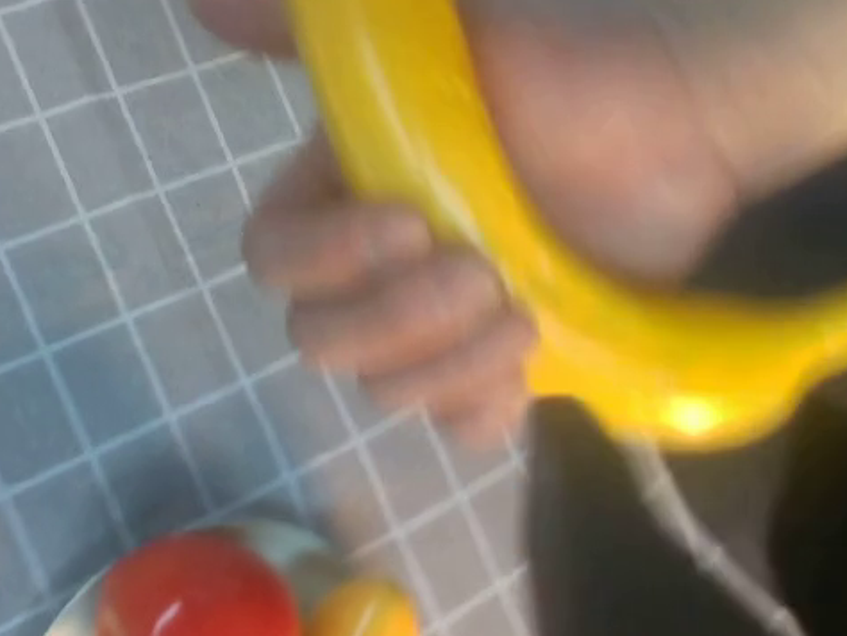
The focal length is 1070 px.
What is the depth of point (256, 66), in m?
0.586
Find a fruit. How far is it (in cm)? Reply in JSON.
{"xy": [197, 613], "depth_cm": 42.8}
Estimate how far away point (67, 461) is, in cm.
48.4
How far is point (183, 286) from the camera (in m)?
0.529
